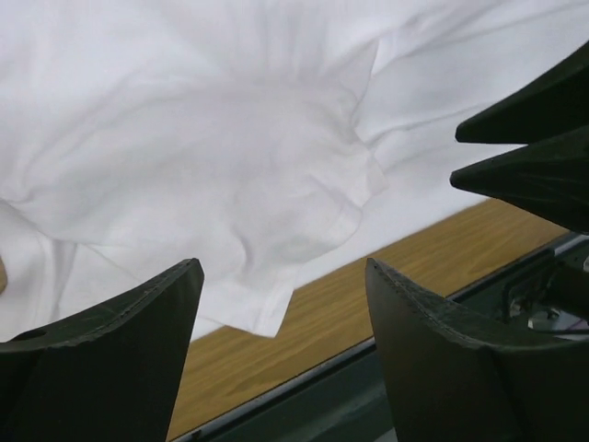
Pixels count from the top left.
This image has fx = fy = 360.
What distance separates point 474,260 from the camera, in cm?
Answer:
41.5 cm
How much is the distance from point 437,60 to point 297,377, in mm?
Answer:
310 mm
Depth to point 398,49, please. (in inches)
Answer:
11.2 in
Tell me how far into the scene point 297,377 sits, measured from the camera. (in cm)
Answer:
33.7 cm
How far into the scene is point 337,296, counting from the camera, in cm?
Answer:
33.2 cm
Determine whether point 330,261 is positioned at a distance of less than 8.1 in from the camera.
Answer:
no
